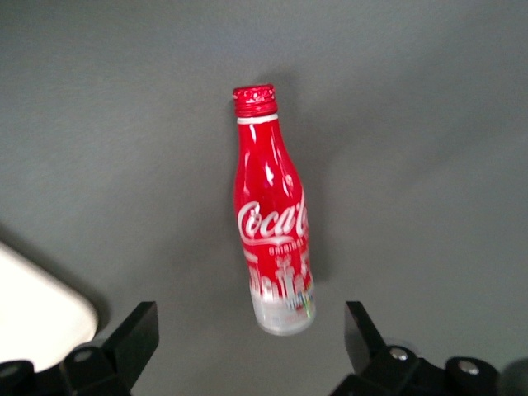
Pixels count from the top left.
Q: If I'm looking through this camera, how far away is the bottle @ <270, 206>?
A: ~0.201 metres
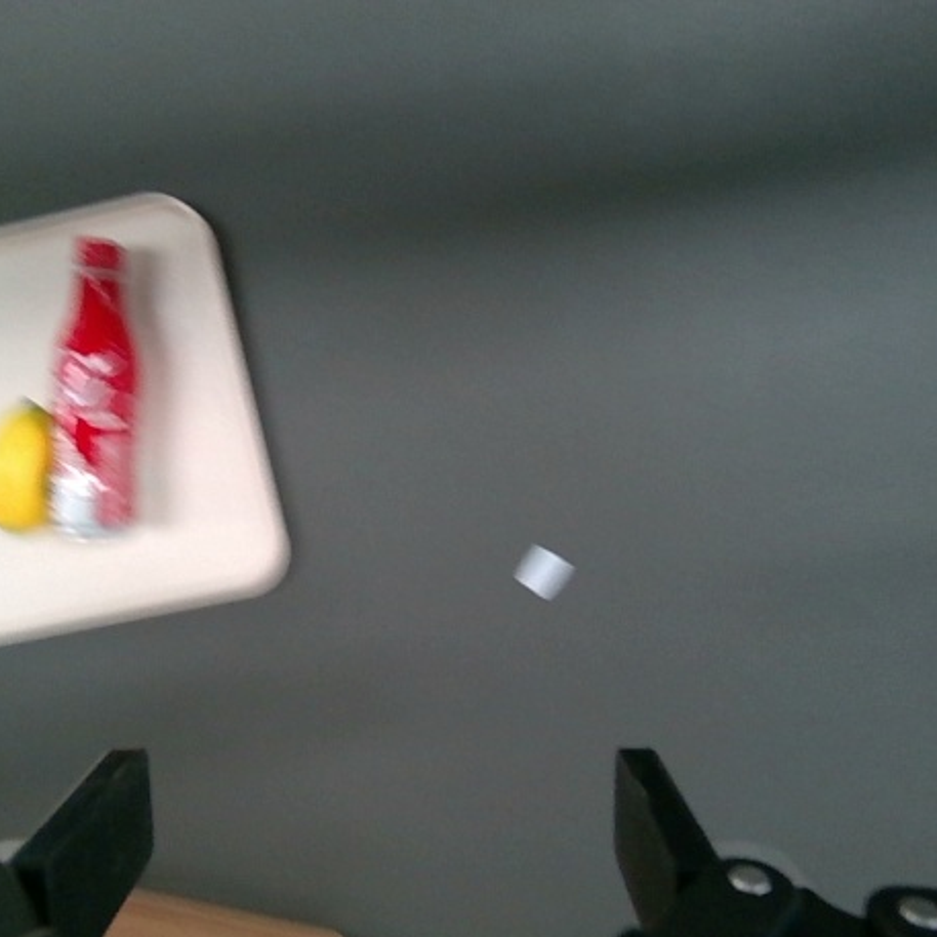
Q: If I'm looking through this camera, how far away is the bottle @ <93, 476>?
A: ~0.501 metres
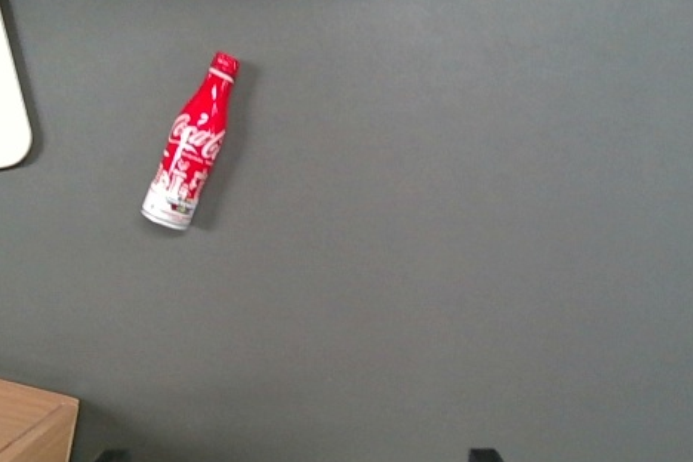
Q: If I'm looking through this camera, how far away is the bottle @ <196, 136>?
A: ~0.581 metres
